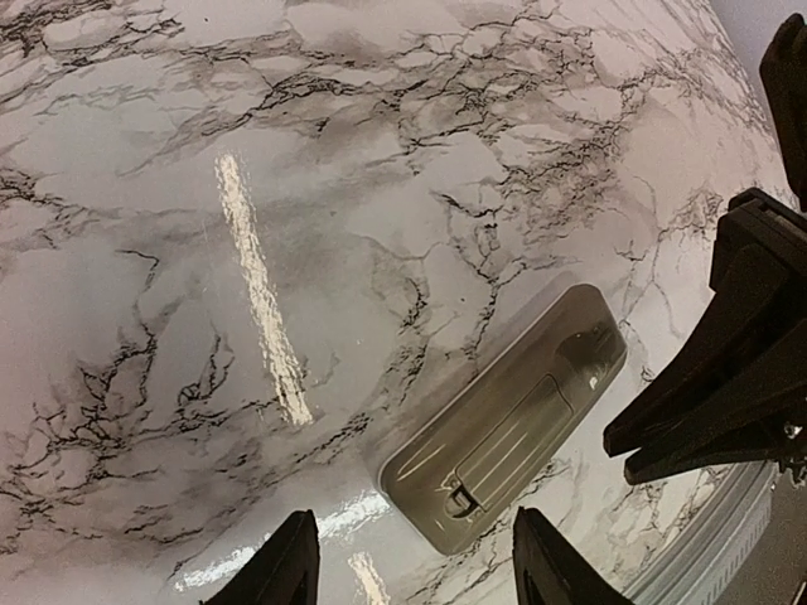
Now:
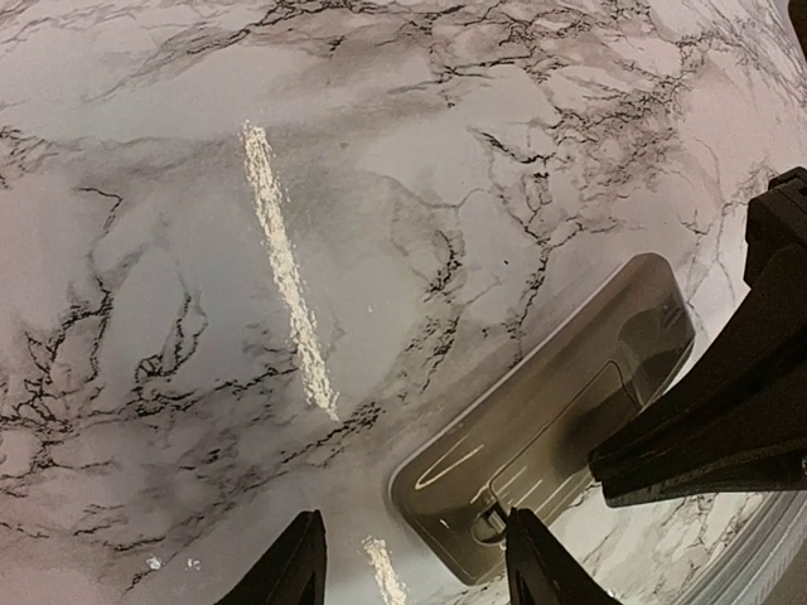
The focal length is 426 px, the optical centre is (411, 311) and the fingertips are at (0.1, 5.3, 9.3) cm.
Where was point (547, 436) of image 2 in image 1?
[498, 434]
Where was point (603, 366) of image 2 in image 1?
[542, 378]
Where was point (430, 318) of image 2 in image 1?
[404, 347]
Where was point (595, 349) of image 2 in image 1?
[536, 365]
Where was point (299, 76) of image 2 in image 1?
[295, 155]
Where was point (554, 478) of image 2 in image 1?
[504, 467]
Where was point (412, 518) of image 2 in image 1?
[398, 502]
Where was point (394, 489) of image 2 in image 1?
[382, 480]
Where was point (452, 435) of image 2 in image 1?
[424, 436]
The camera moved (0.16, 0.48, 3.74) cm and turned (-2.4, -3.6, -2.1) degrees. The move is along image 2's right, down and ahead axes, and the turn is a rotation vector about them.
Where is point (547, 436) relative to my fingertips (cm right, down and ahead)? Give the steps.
Same point in image 1: (498, 434)
Lens distortion: too large to triangulate
Depth by eye ≈ 11.3 cm
Right of the camera ≈ 3.9 cm
Down from the camera ≈ 3.5 cm
Offset = (right, down, depth) − fingertips = (3.9, 3.5, 11.3) − (0.1, 5.3, 9.3) = (3.8, -1.8, 2.0) cm
Would closing now pinch that exact spot? no
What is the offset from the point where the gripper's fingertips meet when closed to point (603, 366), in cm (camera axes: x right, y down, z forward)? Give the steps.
Same point in image 1: (542, 378)
Lens distortion: too large to triangulate
Depth by eye ≈ 12.1 cm
Right of the camera ≈ 5.9 cm
Down from the camera ≈ 1.7 cm
Offset = (right, down, depth) − fingertips = (5.9, 1.7, 12.1) − (0.1, 5.3, 9.3) = (5.8, -3.6, 2.8) cm
Would closing now pinch that exact spot? no
